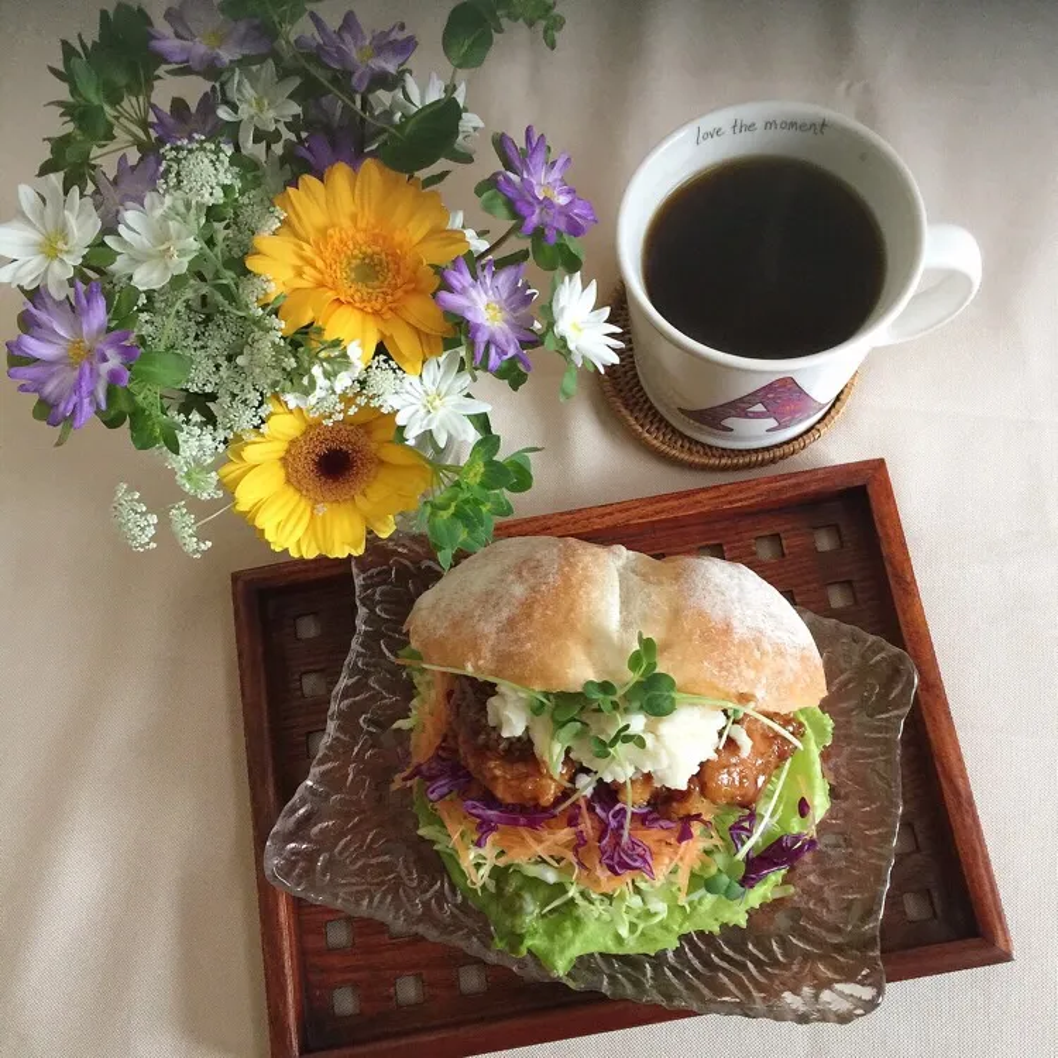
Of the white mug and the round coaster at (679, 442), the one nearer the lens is the white mug.
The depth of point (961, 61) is 56.1 centimeters.
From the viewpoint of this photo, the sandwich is 45.9 centimeters away.
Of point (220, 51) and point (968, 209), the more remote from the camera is point (968, 209).
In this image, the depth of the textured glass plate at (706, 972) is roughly 49.9 centimeters.
